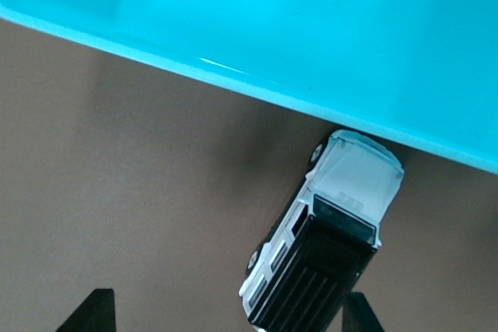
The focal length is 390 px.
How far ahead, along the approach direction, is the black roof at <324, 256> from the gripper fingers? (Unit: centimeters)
Estimated 3.9 centimeters.
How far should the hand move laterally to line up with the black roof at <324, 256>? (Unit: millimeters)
Roughly 46 millimeters to the right for the black roof at <324, 256>.
